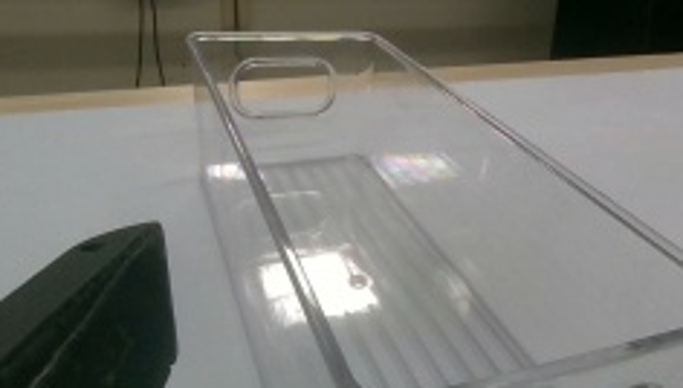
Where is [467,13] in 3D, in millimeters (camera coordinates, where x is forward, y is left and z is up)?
(1803, -366, 523)

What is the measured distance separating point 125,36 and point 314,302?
1.462 metres

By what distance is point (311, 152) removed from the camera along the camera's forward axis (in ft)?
1.201

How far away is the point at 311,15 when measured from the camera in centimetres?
162.9

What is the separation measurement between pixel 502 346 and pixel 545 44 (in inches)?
75.23

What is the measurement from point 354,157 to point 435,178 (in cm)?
8.8

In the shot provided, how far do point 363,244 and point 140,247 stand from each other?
0.210 m

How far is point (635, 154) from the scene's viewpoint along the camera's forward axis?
0.402 metres

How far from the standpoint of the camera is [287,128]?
14.21 inches

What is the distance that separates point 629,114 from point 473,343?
0.310 metres

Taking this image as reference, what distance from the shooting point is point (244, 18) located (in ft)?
5.137

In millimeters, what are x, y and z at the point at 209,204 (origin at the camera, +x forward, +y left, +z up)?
(320, 65, -5)

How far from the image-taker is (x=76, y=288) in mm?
76

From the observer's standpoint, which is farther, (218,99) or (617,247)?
(218,99)

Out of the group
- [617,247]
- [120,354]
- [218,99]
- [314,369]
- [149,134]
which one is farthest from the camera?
[149,134]

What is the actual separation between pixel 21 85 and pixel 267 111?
1265 millimetres

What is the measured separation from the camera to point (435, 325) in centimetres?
24.5

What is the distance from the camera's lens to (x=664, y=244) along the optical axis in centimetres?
16.0

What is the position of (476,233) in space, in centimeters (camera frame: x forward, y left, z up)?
(26.1, -5.7, -1.6)

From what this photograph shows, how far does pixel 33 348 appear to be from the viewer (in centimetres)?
6.6

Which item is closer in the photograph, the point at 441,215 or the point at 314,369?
the point at 314,369

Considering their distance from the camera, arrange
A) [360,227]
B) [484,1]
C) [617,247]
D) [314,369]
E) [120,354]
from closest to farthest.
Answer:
1. [120,354]
2. [314,369]
3. [617,247]
4. [360,227]
5. [484,1]

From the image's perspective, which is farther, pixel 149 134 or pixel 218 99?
pixel 149 134
